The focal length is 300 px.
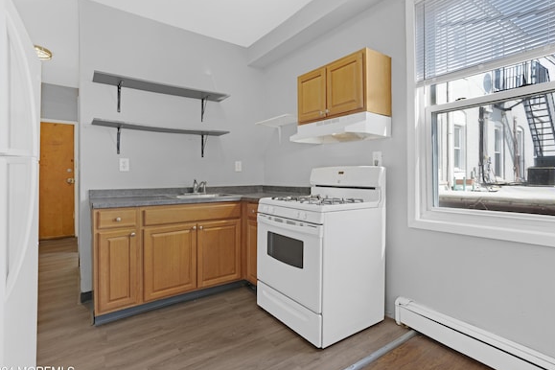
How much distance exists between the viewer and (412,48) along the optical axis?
2.04 meters

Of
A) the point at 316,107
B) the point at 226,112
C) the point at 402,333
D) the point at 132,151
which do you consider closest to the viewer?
the point at 402,333

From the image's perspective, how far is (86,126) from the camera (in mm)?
2631

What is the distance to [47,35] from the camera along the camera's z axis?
327cm

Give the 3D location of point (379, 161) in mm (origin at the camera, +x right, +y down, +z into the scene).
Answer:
(771, -177, 2283)

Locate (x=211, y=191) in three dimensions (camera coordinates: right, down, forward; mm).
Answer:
(-704, 67, 3271)

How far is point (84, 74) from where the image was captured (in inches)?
102

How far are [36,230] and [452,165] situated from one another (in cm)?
228

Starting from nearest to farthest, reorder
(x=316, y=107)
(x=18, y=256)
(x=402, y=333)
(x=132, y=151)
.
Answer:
1. (x=18, y=256)
2. (x=402, y=333)
3. (x=316, y=107)
4. (x=132, y=151)

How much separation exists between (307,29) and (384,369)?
2.63m

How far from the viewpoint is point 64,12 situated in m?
2.81

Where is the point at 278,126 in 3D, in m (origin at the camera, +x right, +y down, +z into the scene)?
(0.01, -0.65, 3.37)

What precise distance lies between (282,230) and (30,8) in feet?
9.73

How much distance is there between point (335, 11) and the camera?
2.40 meters

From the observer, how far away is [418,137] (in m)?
2.05

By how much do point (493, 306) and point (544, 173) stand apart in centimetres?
77

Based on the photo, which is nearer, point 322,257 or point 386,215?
point 322,257

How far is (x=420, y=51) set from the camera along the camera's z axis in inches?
79.6

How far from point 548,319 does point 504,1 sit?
1699 millimetres

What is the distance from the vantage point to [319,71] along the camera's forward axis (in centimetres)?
237

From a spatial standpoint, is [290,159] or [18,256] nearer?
[18,256]

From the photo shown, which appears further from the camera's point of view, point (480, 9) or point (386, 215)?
point (386, 215)

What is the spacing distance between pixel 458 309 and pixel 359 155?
1250mm
